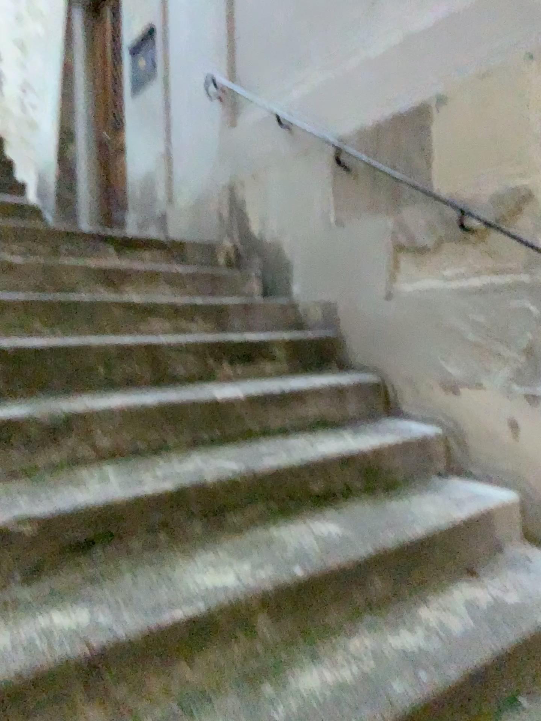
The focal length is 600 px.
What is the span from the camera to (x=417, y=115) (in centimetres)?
221

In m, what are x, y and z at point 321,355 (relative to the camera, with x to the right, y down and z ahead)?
(0.23, 0.01, 2.68)

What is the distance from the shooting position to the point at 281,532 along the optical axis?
1575 millimetres

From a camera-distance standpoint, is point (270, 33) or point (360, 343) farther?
point (270, 33)

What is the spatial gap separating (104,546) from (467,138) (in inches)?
66.7

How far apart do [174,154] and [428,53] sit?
2060 mm

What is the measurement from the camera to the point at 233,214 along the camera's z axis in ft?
10.9

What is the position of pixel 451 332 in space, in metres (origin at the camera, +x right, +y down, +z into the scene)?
(0.64, -0.07, 2.13)

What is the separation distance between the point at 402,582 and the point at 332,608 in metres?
0.25

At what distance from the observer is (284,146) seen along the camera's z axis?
115 inches

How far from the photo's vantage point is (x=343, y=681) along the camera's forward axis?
3.84 ft

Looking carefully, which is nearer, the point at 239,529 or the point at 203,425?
the point at 239,529

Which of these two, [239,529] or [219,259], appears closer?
[239,529]

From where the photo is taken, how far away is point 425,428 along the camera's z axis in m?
2.21

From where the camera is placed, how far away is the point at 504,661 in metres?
1.41

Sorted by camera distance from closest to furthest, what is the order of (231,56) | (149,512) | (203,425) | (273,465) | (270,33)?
(149,512), (273,465), (203,425), (270,33), (231,56)

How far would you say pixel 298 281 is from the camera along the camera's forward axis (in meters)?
2.88

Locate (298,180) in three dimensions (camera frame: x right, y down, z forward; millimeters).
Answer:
(138, -812, 2836)

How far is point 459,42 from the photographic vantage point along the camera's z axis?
2072 mm

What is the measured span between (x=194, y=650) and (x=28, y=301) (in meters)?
1.48

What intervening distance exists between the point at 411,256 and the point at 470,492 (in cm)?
89

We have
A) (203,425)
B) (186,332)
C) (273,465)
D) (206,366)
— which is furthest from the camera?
(186,332)

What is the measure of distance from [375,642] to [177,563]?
467mm
